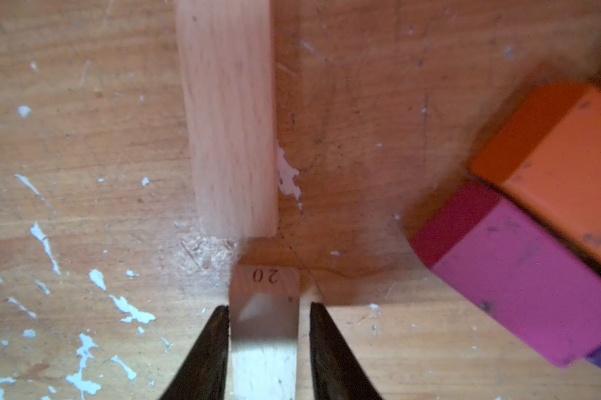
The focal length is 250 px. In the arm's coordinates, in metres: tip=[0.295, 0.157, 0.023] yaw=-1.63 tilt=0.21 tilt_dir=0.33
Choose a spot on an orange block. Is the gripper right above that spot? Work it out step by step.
Orange block: pixel (561, 157)
Where the gripper would land: (272, 319)
Offset right in the picture ≈ 0.076 m
Offset up in the picture ≈ 0.062 m
Picture right, in the arm's axes = (cos(yaw), sin(yaw)) = (cos(-1.63), sin(-1.63)) = (-0.059, -0.998)
Picture up, in the arm's axes = (-sin(yaw), cos(yaw)) = (0.998, -0.059)
Move = offset right × picture right + offset up × picture up = 0.076 × (-0.059, -0.998) + 0.062 × (0.998, -0.059) = (0.057, -0.080) m
New position = tip + move = (0.295, 0.157) + (0.057, -0.080) = (0.352, 0.077) m
Distance to move = √(0.057² + (-0.080)²) = 0.098 m
Lined up (within 0.02 m)? 0.098 ≥ 0.02, so no
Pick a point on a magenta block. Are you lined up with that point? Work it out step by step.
Magenta block: pixel (483, 245)
Where the gripper would land: (272, 319)
Offset right in the picture ≈ 0.063 m
Offset up in the picture ≈ 0.036 m
Picture right, in the arm's axes = (cos(yaw), sin(yaw)) = (cos(-1.63), sin(-1.63)) = (-0.059, -0.998)
Picture up, in the arm's axes = (-sin(yaw), cos(yaw)) = (0.998, -0.059)
Move = offset right × picture right + offset up × picture up = 0.063 × (-0.059, -0.998) + 0.036 × (0.998, -0.059) = (0.032, -0.065) m
New position = tip + move = (0.295, 0.157) + (0.032, -0.065) = (0.327, 0.092) m
Distance to move = √(0.032² + (-0.065)²) = 0.072 m
Lined up (within 0.02 m)? 0.072 ≥ 0.02, so no
